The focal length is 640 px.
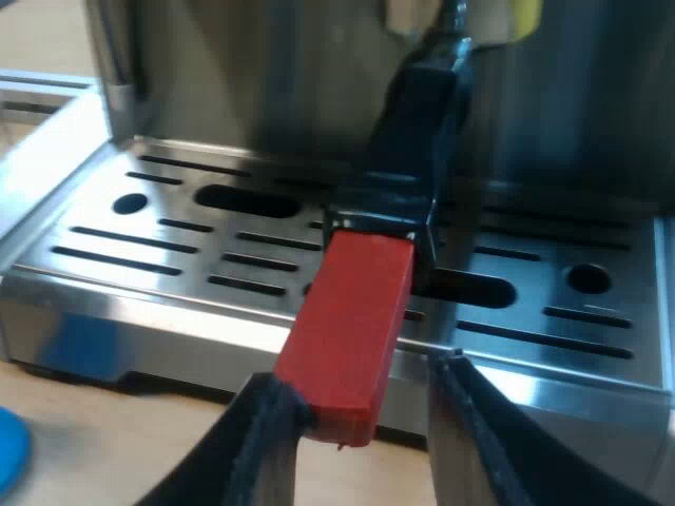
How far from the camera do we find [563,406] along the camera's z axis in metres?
0.231

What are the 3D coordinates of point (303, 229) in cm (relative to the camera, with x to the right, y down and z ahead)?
(-2.1, -1.7, 30.6)

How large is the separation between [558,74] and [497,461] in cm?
23.5

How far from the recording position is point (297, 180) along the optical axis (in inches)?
13.23

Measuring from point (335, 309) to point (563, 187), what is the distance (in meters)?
0.209

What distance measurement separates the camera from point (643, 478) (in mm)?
233

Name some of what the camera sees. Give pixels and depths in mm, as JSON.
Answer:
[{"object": "slotted drip tray", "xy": [158, 244], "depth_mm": 304}]

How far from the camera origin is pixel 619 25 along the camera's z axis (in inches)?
10.32

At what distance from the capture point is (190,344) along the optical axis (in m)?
0.266

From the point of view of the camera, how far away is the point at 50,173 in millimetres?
359

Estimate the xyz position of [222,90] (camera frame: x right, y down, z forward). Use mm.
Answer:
(-65, -90, 335)

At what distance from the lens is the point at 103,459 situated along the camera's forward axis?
11.12 inches

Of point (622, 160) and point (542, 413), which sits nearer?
point (542, 413)

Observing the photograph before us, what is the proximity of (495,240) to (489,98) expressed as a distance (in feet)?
0.216

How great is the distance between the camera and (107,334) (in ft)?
0.908

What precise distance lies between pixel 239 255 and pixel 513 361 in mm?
129

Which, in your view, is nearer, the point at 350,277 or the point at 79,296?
the point at 350,277
